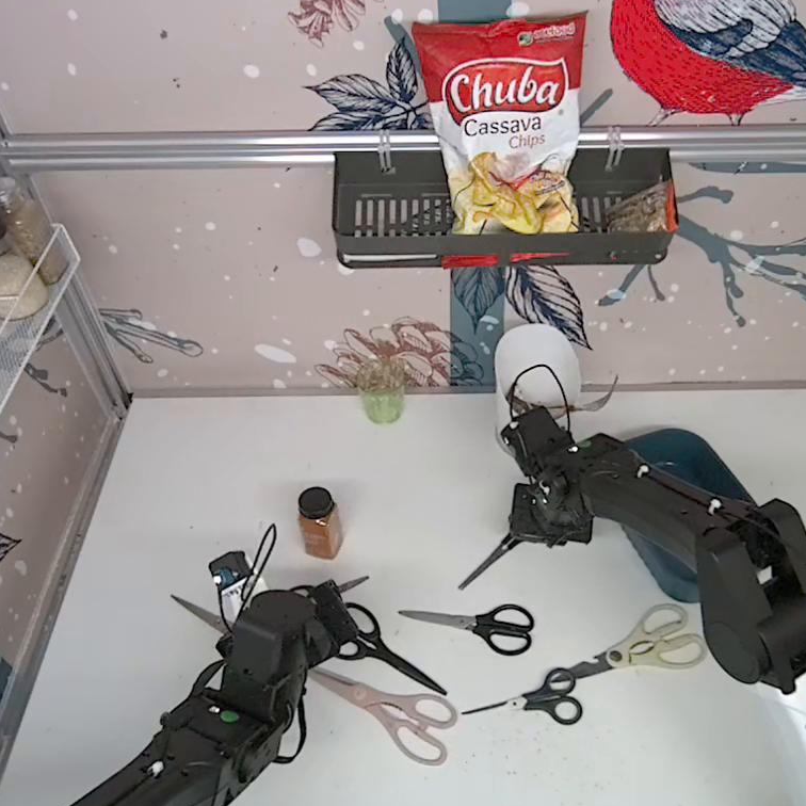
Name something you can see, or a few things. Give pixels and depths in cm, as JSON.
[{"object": "pink kitchen scissors", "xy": [410, 721], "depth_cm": 89.4}, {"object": "green glass cup", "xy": [384, 397], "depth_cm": 112.9}, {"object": "black-lid spice jar on shelf", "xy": [10, 287], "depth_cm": 84.1}, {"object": "glass jar behind on shelf", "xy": [49, 255], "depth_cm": 88.2}]
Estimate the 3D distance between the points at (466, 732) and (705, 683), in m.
0.29
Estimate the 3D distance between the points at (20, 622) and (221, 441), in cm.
37.3
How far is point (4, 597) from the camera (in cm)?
97.9
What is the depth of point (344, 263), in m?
0.93
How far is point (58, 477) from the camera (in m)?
1.13
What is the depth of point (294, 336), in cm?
121.1
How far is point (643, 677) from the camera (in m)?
0.92
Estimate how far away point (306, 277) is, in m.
1.13
